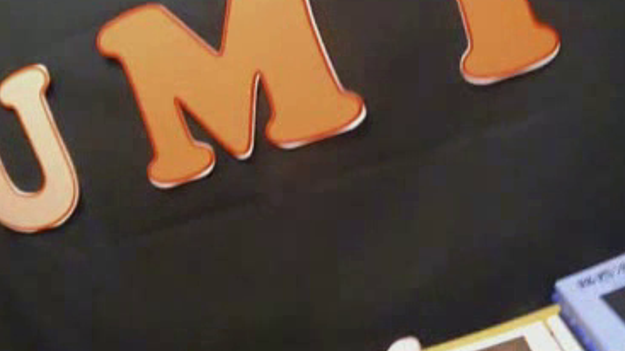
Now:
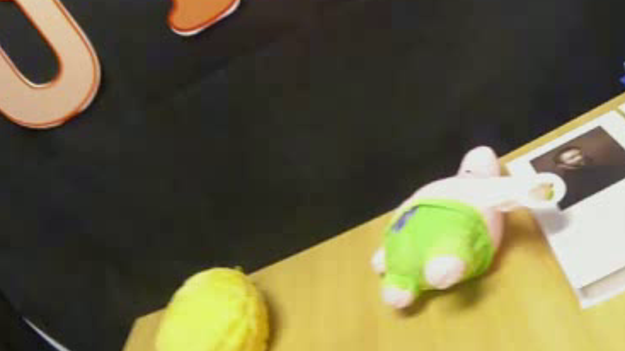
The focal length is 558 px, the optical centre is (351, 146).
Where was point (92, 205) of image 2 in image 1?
[46, 311]
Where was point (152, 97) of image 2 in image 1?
[120, 232]
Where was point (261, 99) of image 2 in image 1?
[216, 254]
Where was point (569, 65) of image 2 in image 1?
[514, 265]
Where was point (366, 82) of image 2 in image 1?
[316, 256]
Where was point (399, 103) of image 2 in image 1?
[343, 280]
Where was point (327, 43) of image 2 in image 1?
[286, 215]
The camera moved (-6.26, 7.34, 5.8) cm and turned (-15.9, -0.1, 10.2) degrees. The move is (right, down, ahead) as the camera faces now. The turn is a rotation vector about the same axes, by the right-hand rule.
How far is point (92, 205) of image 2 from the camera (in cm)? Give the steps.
In image 1: (46, 311)
Lens distortion: too large to triangulate
Depth by eye ~ 93.8 cm
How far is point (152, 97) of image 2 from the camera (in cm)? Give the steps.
In image 1: (120, 232)
Lens distortion: too large to triangulate
Depth by eye ~ 84.3 cm
